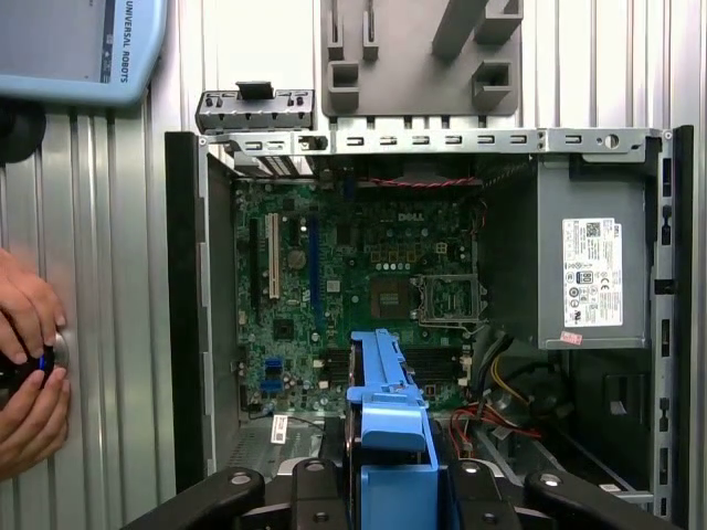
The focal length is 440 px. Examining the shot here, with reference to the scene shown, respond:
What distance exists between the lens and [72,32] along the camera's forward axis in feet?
1.41

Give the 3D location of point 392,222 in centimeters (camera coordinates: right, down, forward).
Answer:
(4.0, -5.0, 44.8)

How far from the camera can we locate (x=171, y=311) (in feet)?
0.97

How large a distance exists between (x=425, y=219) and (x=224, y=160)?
0.672ft

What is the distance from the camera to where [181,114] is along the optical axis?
45.9cm

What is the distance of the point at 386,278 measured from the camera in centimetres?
44.9

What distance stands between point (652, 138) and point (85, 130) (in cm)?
52.0

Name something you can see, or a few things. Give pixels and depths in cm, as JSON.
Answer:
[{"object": "motherboard", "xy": [365, 277], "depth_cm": 45.0}, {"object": "disk", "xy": [387, 410], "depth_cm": 12.7}]

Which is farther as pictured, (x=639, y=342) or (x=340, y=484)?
(x=639, y=342)

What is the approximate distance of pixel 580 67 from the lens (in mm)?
460

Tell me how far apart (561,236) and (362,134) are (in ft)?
0.52

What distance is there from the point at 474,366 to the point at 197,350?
11.37 inches

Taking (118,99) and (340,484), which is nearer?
(340,484)

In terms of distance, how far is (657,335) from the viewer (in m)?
0.30

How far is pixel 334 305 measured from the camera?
0.45 m

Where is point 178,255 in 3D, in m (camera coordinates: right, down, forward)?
(-0.118, -0.010, 0.294)

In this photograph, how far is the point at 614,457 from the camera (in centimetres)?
38.3

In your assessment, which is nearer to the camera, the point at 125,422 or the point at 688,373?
the point at 688,373
